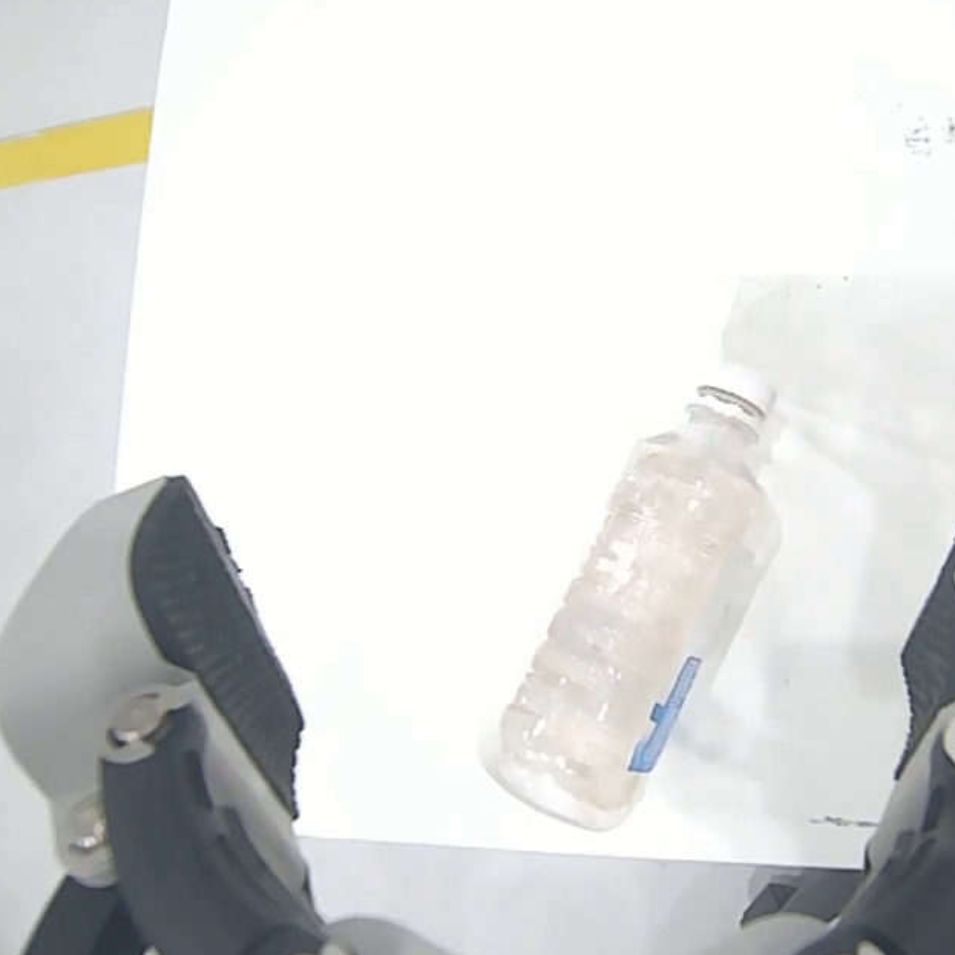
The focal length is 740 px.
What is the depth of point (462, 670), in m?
0.332
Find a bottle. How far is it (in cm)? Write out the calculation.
Location: (646, 621)
Endpoints: (548, 813), (764, 381)
Size in pixels = sqrt((764 - 548)^2 + (813 - 381)^2) = 483 px
True size ≈ 17.9 cm
Depth = focal length * true size / size in pixels = 740 * 17.9 / 483 = 27.4 cm
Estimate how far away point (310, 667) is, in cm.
34.6
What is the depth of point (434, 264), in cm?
36.2
